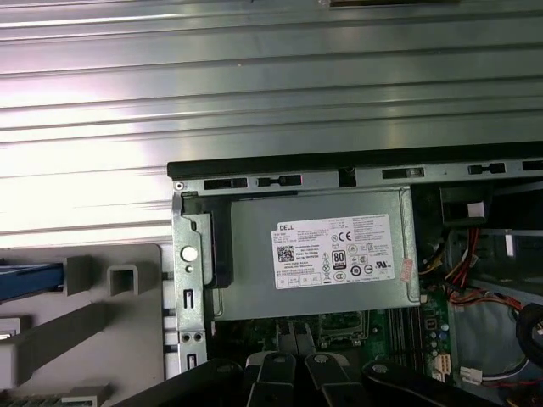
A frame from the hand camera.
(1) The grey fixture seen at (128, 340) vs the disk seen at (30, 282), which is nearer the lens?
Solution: disk
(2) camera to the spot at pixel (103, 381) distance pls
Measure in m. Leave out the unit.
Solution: 0.357
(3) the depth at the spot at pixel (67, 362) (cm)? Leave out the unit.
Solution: 35.7
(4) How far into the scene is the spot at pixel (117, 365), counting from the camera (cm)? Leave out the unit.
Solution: 35.9
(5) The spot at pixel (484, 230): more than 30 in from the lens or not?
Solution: No
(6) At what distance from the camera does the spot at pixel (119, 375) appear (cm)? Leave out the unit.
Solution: 35.8
